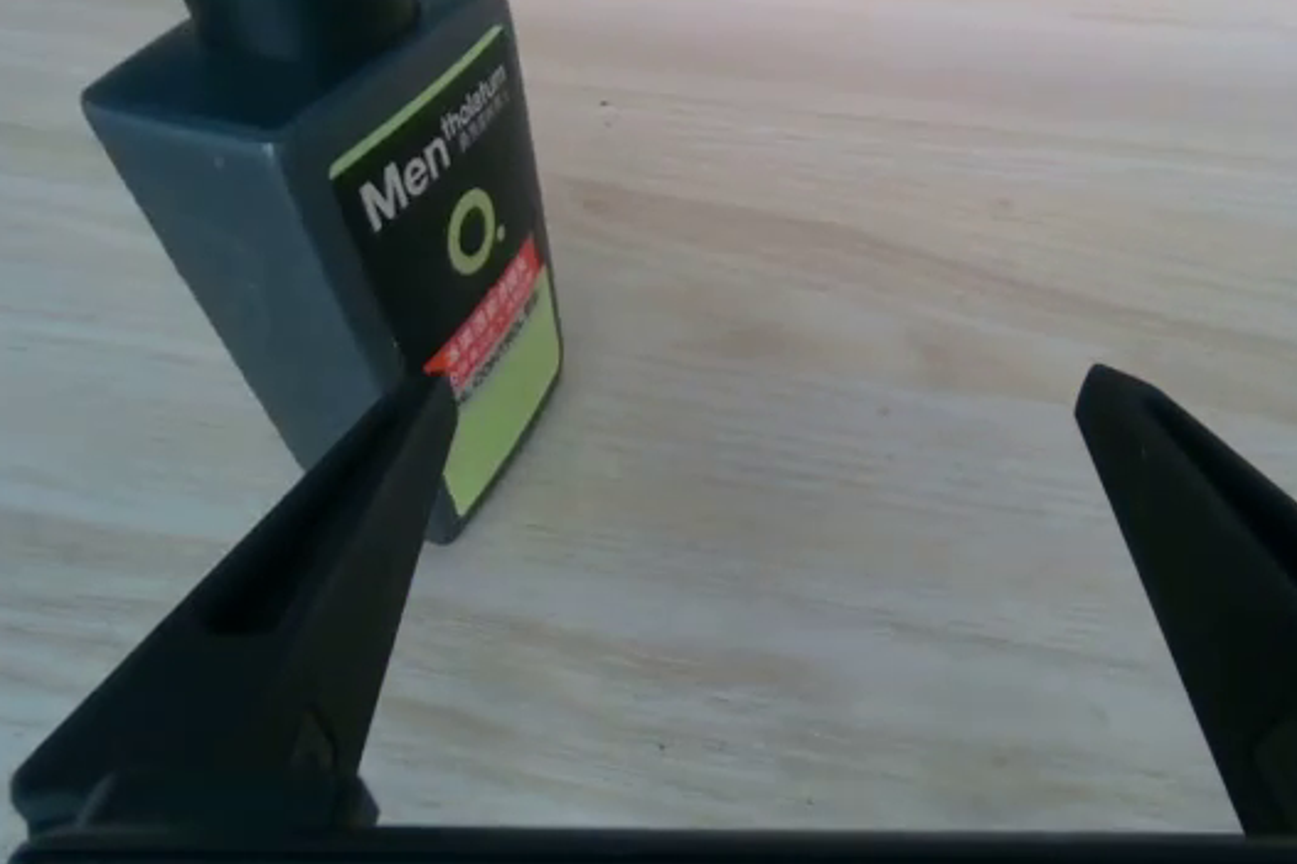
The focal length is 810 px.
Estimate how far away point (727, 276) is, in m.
0.236
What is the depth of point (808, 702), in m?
0.162
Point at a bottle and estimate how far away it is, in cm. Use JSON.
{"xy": [313, 121], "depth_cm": 10.3}
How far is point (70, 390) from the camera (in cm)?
20.5
